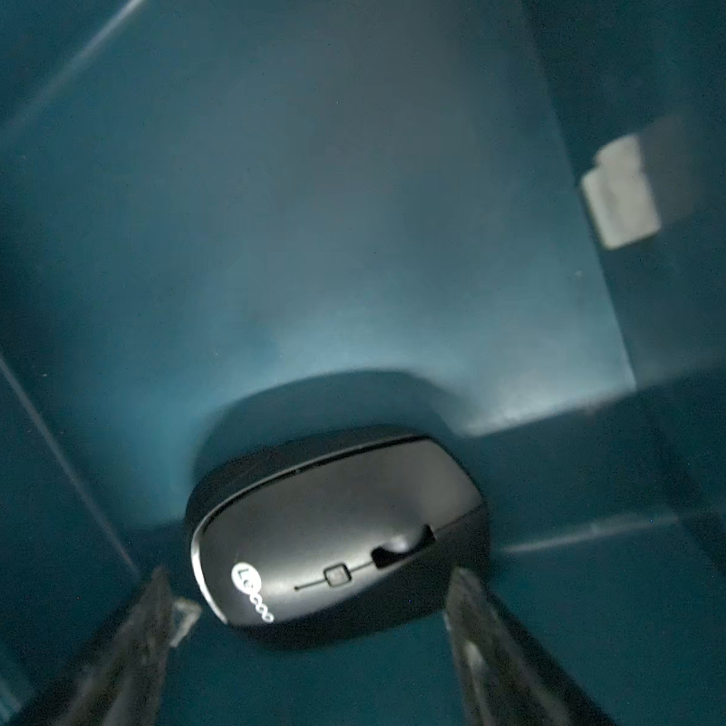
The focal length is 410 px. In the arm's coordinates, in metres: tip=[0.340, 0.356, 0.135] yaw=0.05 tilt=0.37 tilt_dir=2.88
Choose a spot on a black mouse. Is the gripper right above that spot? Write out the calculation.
Black mouse: at (337, 534)
Going straight down, the gripper lands at: (356, 517)
Offset right in the picture: about -0.004 m
Offset up in the picture: about -0.006 m
Picture right, in the arm's axes = (cos(yaw), sin(yaw)) = (cos(0.05), sin(0.05)) = (0.999, 0.050)
Picture up, in the arm's axes = (-sin(yaw), cos(yaw)) = (-0.050, 0.999)
Move = offset right * picture right + offset up * picture up = -0.004 * (0.999, 0.050) + (-0.006) * (-0.050, 0.999) = (-0.004, -0.006) m
New position = tip + move = (0.340, 0.356) + (-0.004, -0.006) = (0.336, 0.350) m
Distance to move = sqrt((-0.004)^2 + (-0.006)^2) = 0.007 m
Lined up (within 0.02 m)? 0.007 < 0.02, so yes
